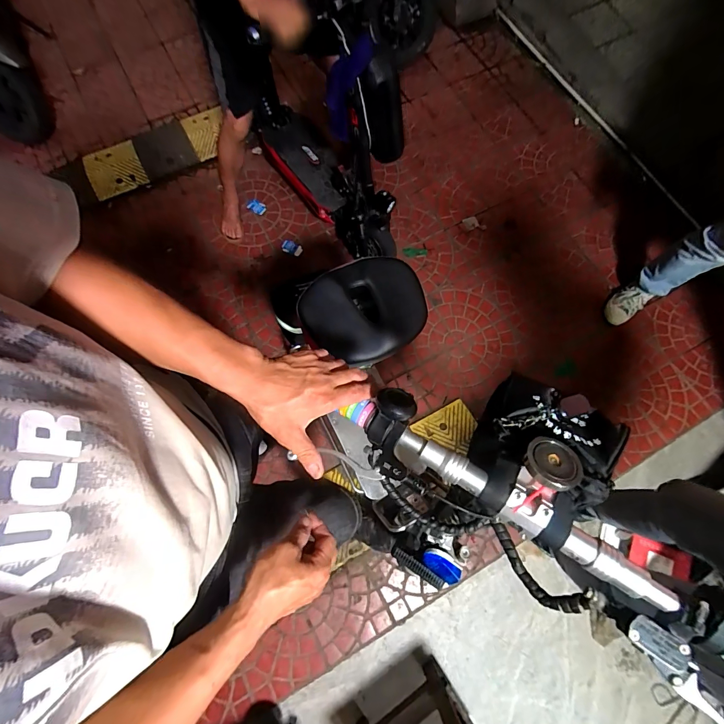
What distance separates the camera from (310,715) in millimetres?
1107

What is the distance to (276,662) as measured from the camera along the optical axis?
1.15m

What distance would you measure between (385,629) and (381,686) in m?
0.16

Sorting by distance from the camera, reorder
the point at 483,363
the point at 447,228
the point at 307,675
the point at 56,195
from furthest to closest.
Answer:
the point at 447,228, the point at 483,363, the point at 307,675, the point at 56,195

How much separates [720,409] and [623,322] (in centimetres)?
50.0

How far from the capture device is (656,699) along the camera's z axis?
3.927 ft

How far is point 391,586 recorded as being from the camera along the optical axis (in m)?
1.21

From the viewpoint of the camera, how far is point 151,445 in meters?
0.31

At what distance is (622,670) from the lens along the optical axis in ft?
3.99

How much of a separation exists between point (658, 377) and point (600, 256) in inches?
23.58

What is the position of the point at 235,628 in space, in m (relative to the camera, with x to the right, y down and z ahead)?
(-0.131, 0.276, 0.362)

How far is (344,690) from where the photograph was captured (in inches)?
44.18

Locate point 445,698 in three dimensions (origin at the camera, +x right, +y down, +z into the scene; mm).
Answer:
(243, 982, 1019)

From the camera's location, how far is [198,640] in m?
0.36

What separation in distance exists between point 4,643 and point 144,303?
27.4 cm

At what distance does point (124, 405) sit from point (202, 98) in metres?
2.13

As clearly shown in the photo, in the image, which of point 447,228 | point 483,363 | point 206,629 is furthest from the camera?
point 447,228

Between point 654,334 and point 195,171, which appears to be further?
point 195,171

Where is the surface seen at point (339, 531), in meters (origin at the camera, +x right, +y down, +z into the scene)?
(-0.046, 0.344, 0.708)

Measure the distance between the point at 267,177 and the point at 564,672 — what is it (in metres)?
2.32

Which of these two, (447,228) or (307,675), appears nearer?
(307,675)

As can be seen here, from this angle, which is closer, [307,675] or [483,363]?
[307,675]

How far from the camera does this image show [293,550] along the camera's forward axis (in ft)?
1.39
